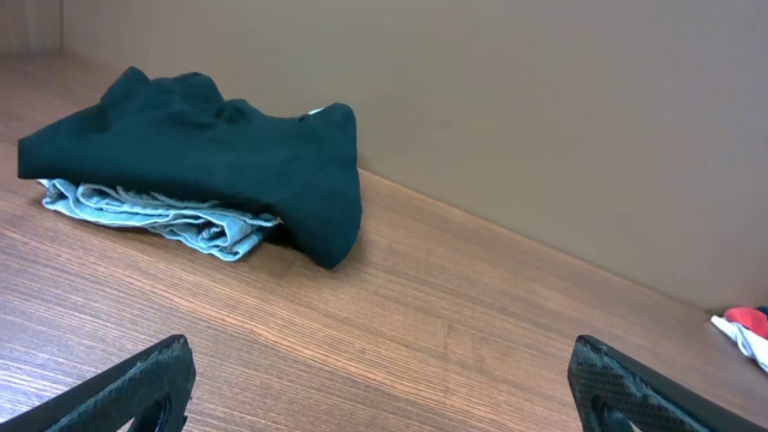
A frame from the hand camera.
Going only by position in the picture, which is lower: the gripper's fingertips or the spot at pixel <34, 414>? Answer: the spot at pixel <34, 414>
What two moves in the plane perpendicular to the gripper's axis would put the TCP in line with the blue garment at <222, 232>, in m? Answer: left: 0.145 meters / down: 0.093 meters
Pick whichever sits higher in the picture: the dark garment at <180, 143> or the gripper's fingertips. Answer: the dark garment at <180, 143>
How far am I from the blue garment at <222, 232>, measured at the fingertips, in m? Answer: 0.291 meters
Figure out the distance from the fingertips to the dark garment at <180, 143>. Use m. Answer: 0.333 meters
